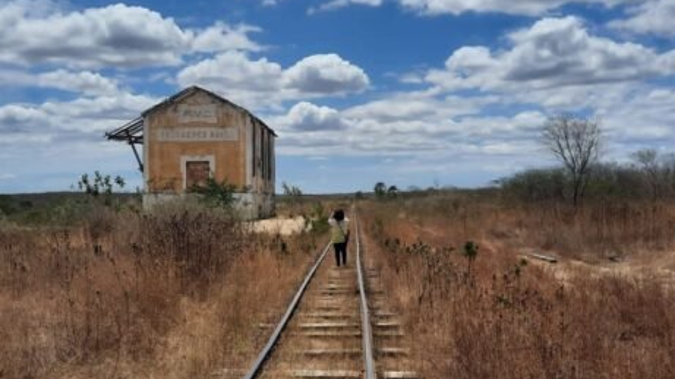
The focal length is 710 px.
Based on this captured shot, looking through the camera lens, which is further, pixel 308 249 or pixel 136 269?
pixel 308 249

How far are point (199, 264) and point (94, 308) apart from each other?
3.31 m

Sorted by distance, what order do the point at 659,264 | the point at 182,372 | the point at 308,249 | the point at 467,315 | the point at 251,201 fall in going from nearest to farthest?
the point at 182,372
the point at 467,315
the point at 659,264
the point at 308,249
the point at 251,201

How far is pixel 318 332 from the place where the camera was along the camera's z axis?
31.3ft

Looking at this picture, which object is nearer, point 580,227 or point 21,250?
point 21,250

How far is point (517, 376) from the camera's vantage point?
644cm

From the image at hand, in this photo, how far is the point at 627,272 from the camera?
52.6ft

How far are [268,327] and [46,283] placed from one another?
15.3 feet

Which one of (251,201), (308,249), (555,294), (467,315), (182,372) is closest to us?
(182,372)

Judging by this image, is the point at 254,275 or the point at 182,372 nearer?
the point at 182,372

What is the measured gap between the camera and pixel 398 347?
346 inches

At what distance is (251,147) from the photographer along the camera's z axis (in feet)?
120

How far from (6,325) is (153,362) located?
102 inches

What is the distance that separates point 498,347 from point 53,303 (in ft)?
21.2

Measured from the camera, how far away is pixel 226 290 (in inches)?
440

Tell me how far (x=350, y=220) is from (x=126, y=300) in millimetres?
36660

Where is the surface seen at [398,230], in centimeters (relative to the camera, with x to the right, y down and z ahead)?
(236, 158, 2748)

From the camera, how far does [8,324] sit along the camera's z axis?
29.6 feet

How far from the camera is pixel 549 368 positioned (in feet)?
21.5

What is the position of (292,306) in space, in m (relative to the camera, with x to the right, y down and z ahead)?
(-0.70, 1.79, 10.79)

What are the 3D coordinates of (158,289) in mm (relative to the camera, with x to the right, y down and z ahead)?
(-2558, 1425, 10052)

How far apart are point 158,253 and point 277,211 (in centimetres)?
4362

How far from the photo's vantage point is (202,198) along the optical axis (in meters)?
28.3
